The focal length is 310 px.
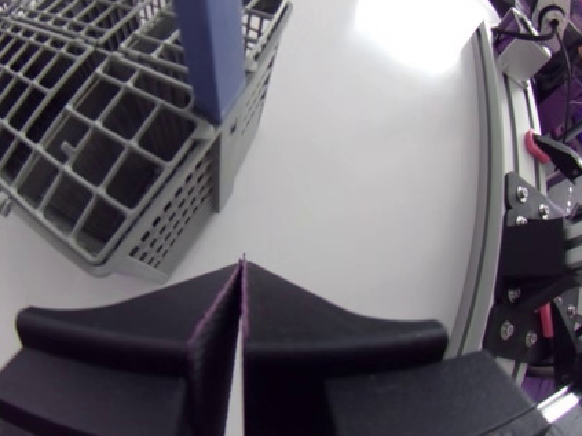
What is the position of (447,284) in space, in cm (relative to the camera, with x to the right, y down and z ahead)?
(13.4, 5.8, 23.9)

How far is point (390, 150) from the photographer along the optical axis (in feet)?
0.855

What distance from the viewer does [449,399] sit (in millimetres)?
35

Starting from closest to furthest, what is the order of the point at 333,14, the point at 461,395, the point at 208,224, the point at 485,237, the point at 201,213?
the point at 461,395
the point at 201,213
the point at 208,224
the point at 485,237
the point at 333,14

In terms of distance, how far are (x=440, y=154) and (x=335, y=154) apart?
0.114 meters

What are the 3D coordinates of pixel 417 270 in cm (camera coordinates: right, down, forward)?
(10.3, 4.3, 23.6)

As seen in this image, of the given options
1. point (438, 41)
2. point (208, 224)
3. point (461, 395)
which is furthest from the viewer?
point (438, 41)

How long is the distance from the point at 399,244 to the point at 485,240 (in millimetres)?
83

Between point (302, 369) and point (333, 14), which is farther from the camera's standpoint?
point (333, 14)

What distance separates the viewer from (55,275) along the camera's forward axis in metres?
0.176

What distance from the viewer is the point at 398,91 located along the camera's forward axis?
28.4 centimetres

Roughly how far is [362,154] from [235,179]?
0.107m

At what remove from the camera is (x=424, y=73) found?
0.303 m

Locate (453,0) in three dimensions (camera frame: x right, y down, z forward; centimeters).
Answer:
(29.9, -36.1, 39.1)

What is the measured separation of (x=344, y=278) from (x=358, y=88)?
175mm

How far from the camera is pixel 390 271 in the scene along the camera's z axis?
0.231 meters

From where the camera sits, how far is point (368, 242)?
0.233 meters

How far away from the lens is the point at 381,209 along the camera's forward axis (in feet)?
0.797

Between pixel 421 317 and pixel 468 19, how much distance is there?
46.9 cm

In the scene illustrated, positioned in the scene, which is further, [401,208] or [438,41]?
[438,41]

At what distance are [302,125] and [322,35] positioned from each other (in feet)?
0.406

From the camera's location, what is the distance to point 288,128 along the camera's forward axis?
245mm

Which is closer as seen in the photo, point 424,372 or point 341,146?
point 424,372
